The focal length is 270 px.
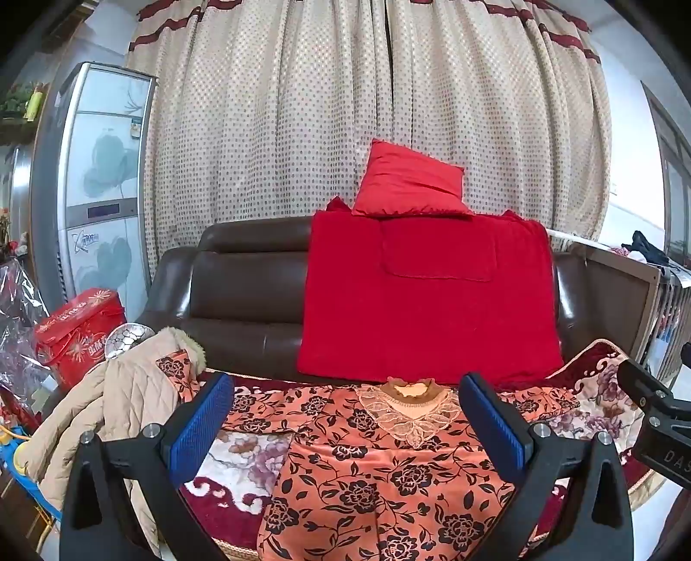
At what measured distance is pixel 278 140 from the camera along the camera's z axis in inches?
34.25

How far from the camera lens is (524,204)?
34.90 inches

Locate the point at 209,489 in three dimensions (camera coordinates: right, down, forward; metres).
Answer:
(-0.239, 0.344, 0.320)

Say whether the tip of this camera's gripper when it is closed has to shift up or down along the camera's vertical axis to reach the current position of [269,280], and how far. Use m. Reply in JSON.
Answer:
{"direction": "up", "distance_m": 0.075}

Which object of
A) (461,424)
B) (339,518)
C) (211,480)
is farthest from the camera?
(461,424)

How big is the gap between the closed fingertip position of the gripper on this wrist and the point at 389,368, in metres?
0.58

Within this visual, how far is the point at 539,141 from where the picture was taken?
30.38 inches

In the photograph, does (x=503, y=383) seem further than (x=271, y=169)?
No

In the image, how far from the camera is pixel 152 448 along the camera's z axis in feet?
0.17

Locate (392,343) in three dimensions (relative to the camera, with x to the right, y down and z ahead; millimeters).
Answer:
(126, 134, 691)

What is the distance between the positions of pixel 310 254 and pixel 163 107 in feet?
3.51

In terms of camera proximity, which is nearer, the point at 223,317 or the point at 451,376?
the point at 451,376

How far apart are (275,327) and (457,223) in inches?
25.32

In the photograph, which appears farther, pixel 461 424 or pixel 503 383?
pixel 503 383

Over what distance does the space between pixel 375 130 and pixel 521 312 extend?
83.7cm

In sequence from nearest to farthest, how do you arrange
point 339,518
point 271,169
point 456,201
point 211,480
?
point 339,518, point 211,480, point 456,201, point 271,169

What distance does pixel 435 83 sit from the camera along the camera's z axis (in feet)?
2.63

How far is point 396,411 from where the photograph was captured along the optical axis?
1.758 ft

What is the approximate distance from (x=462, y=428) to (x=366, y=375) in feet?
0.96

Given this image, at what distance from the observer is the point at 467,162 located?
35.39 inches

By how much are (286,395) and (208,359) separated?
11.91 inches

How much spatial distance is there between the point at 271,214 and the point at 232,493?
919 millimetres

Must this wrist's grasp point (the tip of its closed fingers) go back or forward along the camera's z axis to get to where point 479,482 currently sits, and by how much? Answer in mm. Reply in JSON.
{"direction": "forward", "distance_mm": 186}

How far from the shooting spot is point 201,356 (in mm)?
688

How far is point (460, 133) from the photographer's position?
2.806 feet

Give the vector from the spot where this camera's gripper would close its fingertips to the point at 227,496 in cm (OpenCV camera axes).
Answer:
(-20.1, 31.2, 18.5)

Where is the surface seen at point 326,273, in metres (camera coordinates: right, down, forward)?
(-0.055, -0.060, 0.757)
